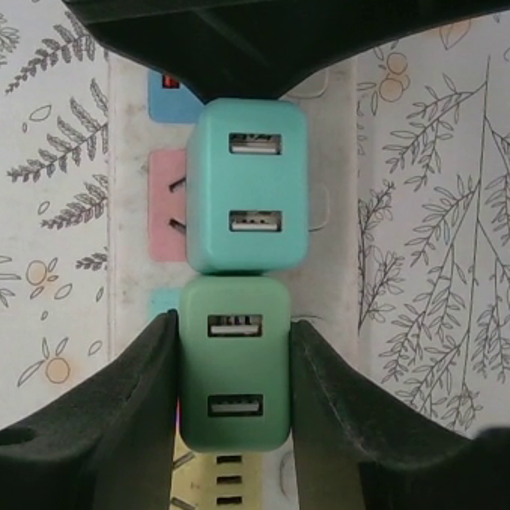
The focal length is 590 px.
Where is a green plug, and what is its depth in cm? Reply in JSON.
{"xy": [235, 367], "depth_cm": 13.4}
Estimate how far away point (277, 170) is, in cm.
13.6
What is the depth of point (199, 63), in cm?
14.4
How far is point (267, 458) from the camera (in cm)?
18.2
